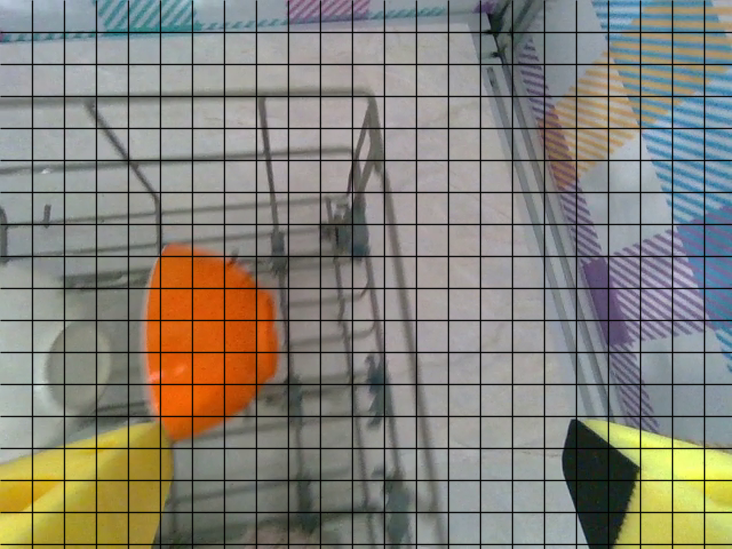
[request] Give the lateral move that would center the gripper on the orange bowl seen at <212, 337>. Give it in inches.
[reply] 3.1 inches left
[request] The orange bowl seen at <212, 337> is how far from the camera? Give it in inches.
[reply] around 9.2 inches
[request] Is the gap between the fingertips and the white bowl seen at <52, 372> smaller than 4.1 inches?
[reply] no
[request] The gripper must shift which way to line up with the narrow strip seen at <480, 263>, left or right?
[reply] right
